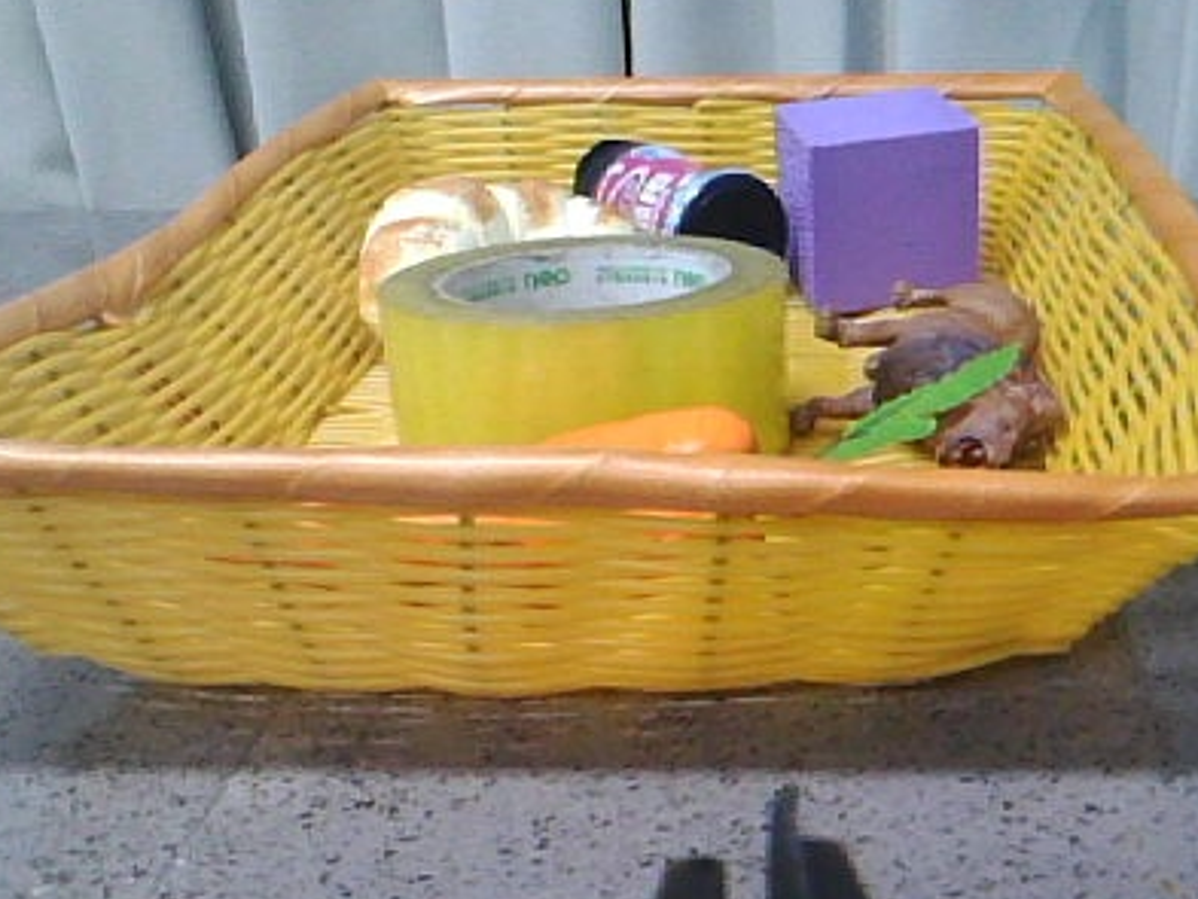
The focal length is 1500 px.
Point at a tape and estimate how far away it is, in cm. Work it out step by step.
Location: (513, 345)
Opposite edges: (385, 344), (781, 344)
Span in pixels = 781 - 385 = 396 px
Actual span ≈ 10.2 cm
Distance from the camera = focal length * actual span / span in pixels = 1500 * 10.2 / 396 = 38.6 cm
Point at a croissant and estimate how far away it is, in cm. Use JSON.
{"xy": [452, 211], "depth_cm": 49.4}
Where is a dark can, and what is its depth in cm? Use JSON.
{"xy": [656, 187], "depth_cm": 52.8}
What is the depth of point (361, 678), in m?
0.31
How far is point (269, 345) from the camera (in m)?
0.46
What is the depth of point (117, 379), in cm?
38.2
